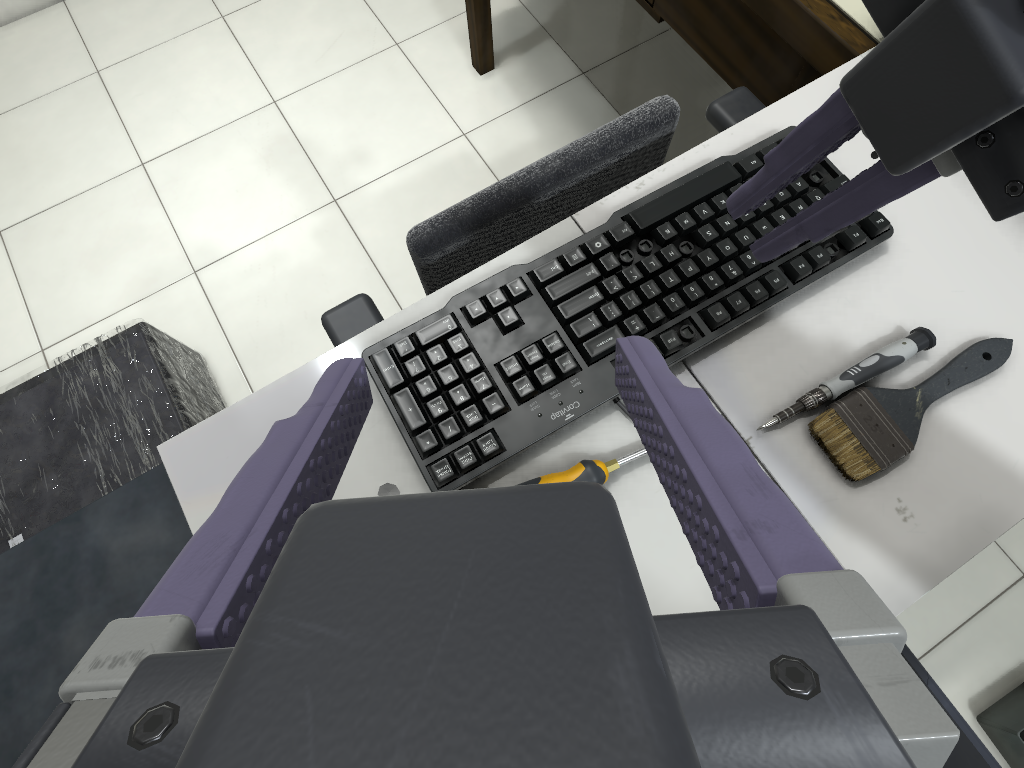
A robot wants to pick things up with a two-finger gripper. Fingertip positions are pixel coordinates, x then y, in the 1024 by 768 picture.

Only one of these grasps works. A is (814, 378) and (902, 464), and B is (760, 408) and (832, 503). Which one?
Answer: A

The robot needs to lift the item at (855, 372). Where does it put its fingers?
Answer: [[856, 346], [933, 434]]

